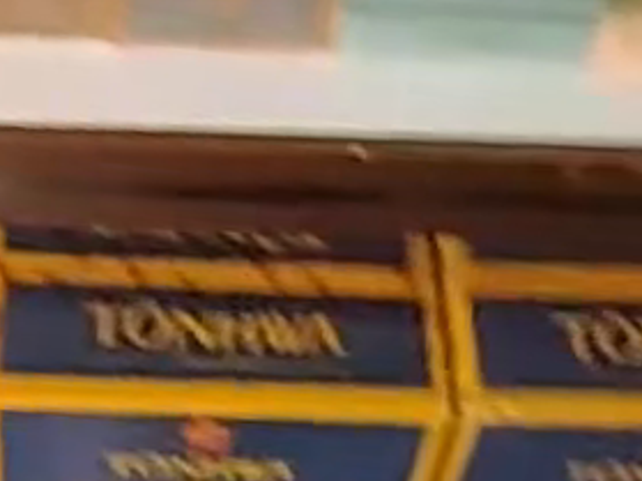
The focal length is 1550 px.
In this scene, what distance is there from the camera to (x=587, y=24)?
627 millimetres

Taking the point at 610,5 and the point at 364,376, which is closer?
the point at 610,5

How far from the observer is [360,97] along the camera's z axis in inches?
25.26

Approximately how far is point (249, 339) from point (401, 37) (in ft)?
0.704

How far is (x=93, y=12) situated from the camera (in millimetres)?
623

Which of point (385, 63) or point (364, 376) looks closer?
point (385, 63)

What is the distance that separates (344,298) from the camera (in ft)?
2.687

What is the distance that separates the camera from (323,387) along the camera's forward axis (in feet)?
2.571

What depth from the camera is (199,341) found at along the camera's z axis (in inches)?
30.75

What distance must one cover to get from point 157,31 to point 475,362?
0.269 m

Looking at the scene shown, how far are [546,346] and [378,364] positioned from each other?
9.2 centimetres

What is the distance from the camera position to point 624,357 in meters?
0.816

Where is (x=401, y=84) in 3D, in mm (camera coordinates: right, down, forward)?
(32, -63, 640)

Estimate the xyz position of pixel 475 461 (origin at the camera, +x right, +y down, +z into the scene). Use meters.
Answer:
(0.080, 0.116, 0.825)

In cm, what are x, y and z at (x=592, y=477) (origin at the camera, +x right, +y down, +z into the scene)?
(14.4, 12.7, 84.6)

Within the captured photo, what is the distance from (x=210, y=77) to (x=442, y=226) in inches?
9.89

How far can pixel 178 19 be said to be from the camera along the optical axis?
62.1 cm

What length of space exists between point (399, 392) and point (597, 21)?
0.765 feet

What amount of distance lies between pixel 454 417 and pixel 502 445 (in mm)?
42

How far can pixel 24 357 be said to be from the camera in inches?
30.15
